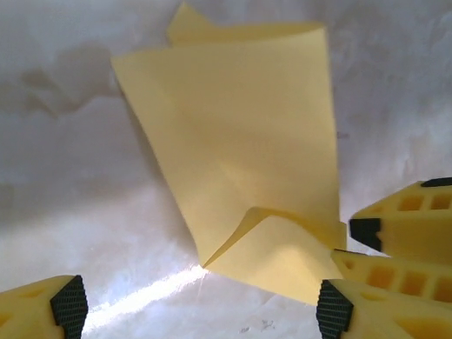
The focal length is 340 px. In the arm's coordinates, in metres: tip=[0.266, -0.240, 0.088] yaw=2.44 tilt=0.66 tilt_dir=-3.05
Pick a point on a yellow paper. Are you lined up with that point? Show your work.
Yellow paper: pixel (240, 149)
Going straight down, the gripper lands at: (124, 241)
Error right in the picture ≈ 0.052 m
Error up in the picture ≈ 0.044 m
Picture right, in the arm's axes = (cos(yaw), sin(yaw)) = (cos(2.44), sin(2.44)) = (-0.764, 0.645)
Picture up, in the arm's axes = (-sin(yaw), cos(yaw)) = (-0.645, -0.764)
Move = error right * picture right + error up * picture up = 0.052 * (-0.764, 0.645) + 0.044 * (-0.645, -0.764) = (-0.068, 0.000) m
Target = tip + move = (0.266, -0.240) + (-0.068, 0.000) = (0.198, -0.240) m
Length of the move = sqrt((-0.068)^2 + 0.000^2) = 0.068 m
Lined up (within 0.02 m)? 0.068 >= 0.02, so no
